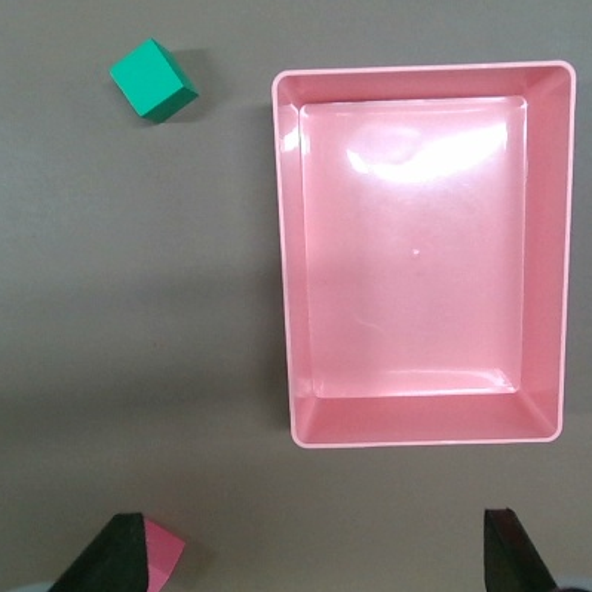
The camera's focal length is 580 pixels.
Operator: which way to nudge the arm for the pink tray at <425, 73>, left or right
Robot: right
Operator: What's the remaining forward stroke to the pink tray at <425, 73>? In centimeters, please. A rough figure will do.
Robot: 32
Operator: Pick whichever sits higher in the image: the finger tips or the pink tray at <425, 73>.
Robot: the pink tray at <425, 73>
